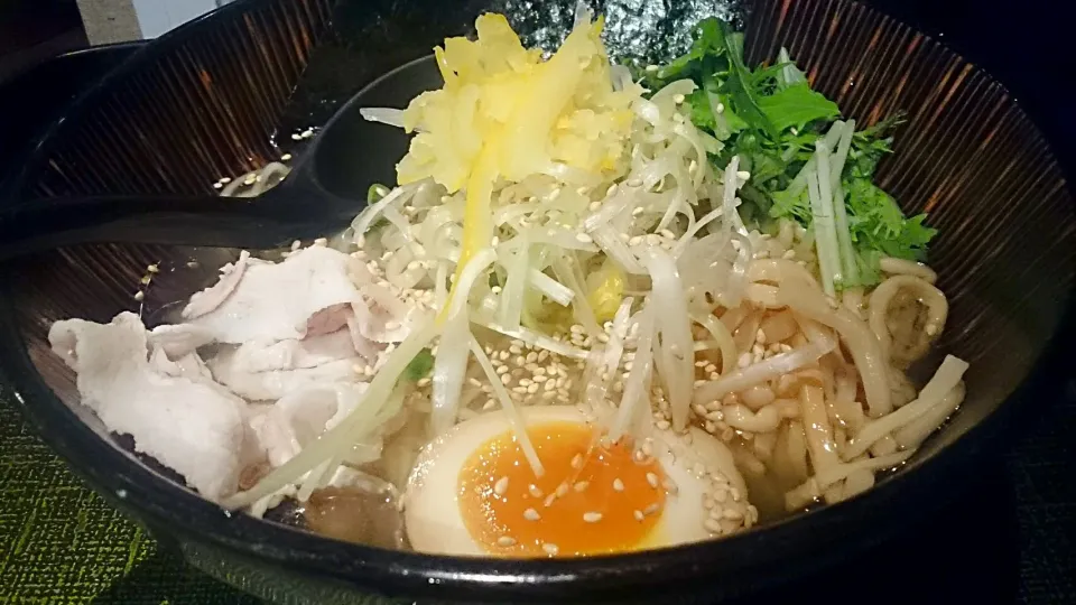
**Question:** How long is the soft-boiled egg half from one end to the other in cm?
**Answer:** 5.4

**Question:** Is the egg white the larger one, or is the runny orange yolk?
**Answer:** egg white

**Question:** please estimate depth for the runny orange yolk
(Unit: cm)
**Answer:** 21.1

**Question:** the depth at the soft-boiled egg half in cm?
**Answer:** 21.2

